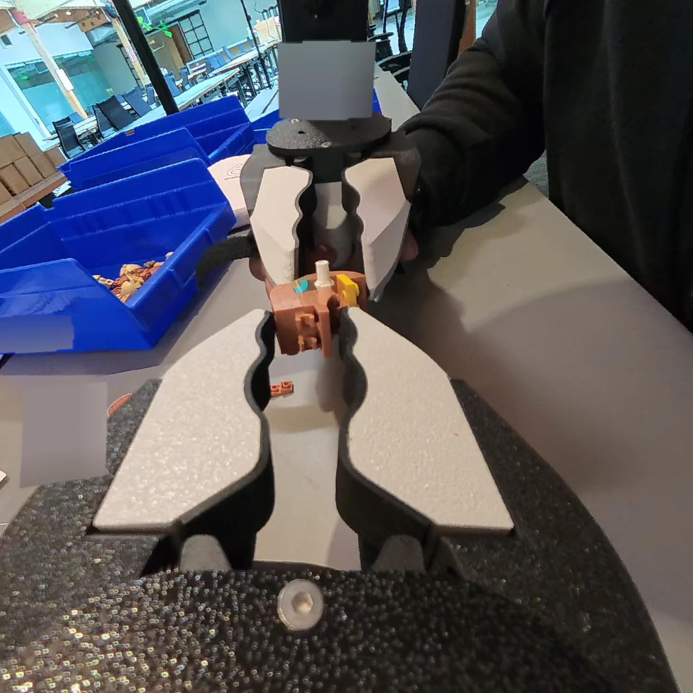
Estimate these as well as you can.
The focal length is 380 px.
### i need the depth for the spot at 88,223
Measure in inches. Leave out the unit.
18.8

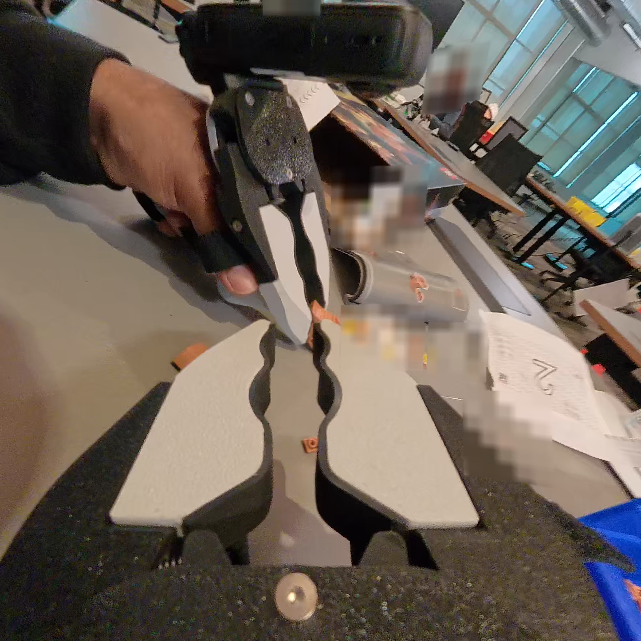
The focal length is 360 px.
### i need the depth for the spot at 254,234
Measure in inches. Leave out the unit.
7.5

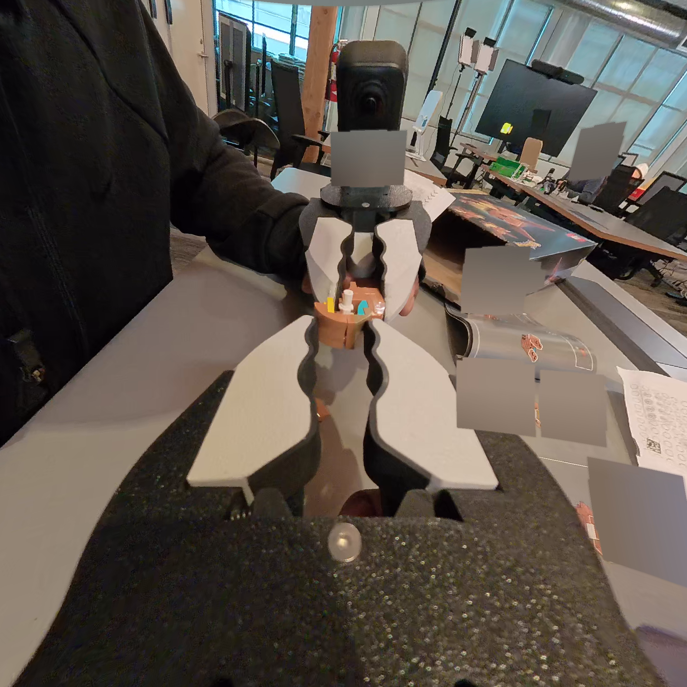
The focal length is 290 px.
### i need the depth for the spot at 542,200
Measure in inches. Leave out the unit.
93.5

